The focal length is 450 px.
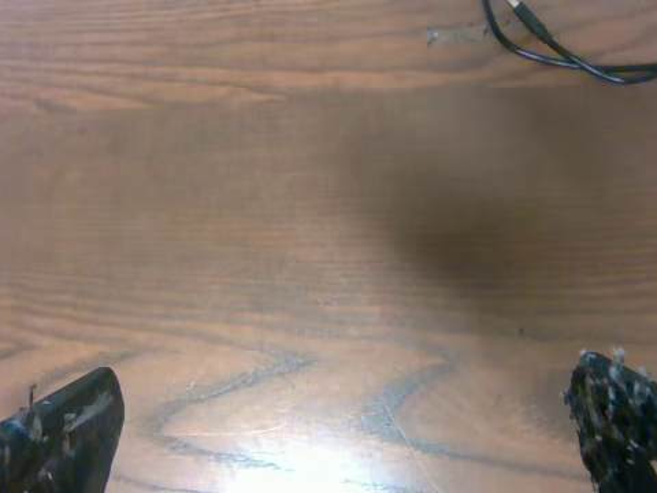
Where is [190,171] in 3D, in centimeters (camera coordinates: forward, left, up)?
(31.5, 9.7, 5.3)

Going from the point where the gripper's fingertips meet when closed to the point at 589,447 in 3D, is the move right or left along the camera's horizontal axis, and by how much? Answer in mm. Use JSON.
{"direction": "right", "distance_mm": 48}

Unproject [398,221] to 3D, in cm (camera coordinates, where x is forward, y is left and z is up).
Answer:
(28.1, -4.5, 1.6)

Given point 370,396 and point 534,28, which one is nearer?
point 370,396

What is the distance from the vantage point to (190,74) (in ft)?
1.10

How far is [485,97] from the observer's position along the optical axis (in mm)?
293

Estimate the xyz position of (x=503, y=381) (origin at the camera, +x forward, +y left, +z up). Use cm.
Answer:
(24.7, -9.8, -7.6)

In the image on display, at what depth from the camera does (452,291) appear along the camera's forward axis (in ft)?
0.87

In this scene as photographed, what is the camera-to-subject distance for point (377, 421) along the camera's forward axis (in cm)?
25.2

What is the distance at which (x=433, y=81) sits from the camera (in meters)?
0.30

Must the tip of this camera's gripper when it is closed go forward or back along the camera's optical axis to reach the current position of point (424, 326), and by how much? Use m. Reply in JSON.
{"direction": "forward", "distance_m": 0.167}

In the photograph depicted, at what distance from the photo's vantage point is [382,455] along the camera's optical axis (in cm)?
24.7

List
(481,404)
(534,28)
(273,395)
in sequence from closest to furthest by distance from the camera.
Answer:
(481,404) → (273,395) → (534,28)

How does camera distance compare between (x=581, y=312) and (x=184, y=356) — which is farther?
(x=184, y=356)

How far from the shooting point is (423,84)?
303 mm

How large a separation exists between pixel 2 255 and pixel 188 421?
0.19 meters

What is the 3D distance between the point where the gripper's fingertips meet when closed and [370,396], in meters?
0.17

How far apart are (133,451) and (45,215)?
0.18 m

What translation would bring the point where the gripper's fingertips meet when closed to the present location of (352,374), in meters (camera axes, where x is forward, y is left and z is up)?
(0.167, -0.013, -0.041)

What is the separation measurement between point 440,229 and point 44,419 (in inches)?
9.25

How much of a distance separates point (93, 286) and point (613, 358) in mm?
326

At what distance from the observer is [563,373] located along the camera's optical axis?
0.796ft

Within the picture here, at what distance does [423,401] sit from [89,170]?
0.28 m

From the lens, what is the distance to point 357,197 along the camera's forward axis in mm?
290

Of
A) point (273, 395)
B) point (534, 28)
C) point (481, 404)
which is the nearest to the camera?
point (481, 404)

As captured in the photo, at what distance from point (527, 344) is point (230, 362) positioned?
176 millimetres
